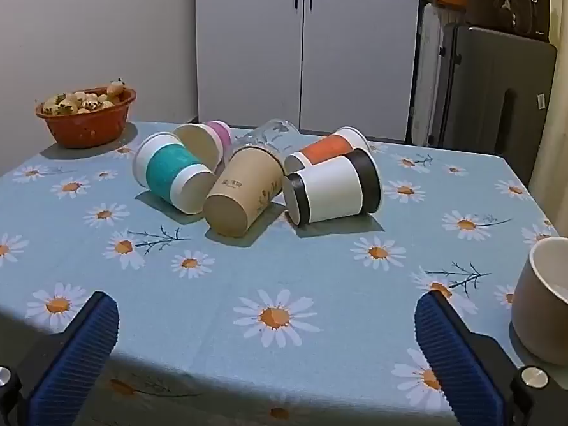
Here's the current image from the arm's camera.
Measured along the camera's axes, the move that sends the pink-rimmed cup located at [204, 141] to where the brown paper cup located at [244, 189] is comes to 2.2 inches right, 2.4 inches down and 4.3 inches back.
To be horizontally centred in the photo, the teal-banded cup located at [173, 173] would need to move right.
